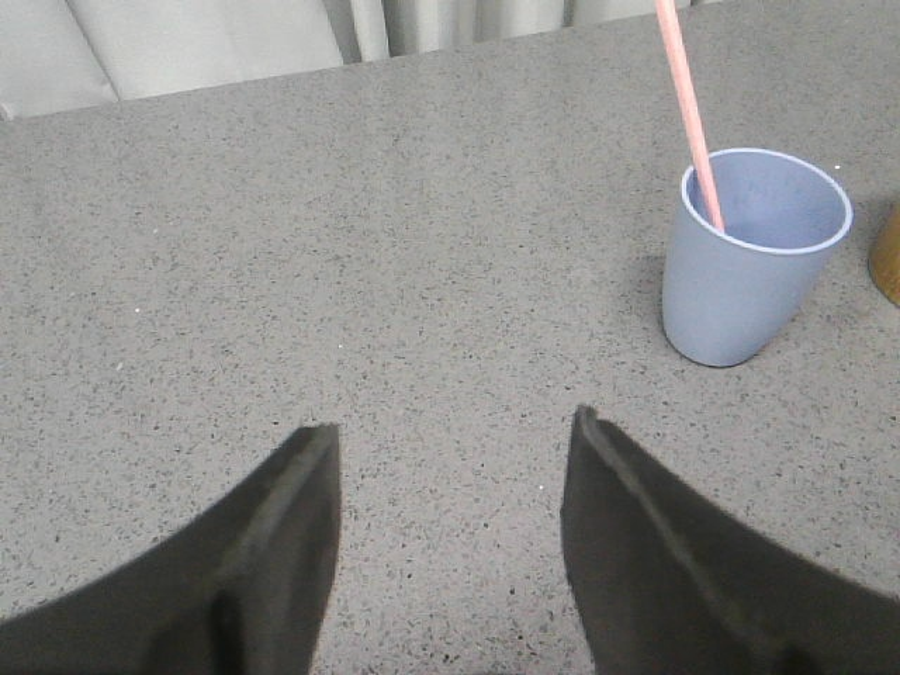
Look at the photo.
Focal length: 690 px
1. Not the pixel distance, the real one: how far is the pale pink chopstick located at column 672, row 27 from the cup located at column 736, row 284? [cm] Return JSON.
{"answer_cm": 12.3}
2. I need the width of the cup located at column 736, row 284. [cm] Return JSON.
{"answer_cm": 7.3}
3. I'm curious how long the cup located at column 736, row 284 is. [cm] Return JSON.
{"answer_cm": 11.7}
4. Let me know the depth of the cup located at column 736, row 284. [cm] Return JSON.
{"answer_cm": 33.2}
